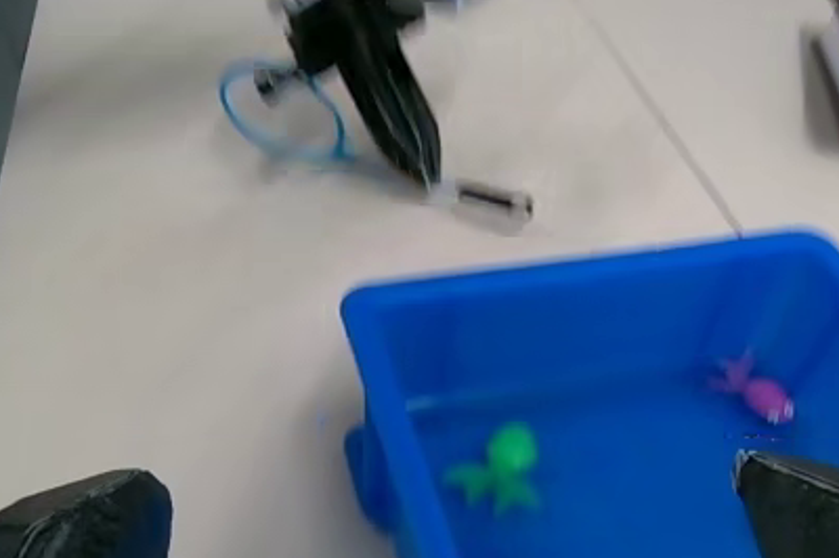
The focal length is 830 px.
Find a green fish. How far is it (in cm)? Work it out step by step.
Position in the image: (510, 452)
Edge pixels: (473, 503), (535, 453)
Apparent size = √((535 − 473)² + (503 − 453)²) = 80 px
Real size ≈ 2.9 cm
Depth = focal length × real size ÷ apparent size = 830 × 2.9 ÷ 80 = 30.1 cm
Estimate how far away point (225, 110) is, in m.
0.48
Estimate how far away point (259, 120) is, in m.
0.47
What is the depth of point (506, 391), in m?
0.32
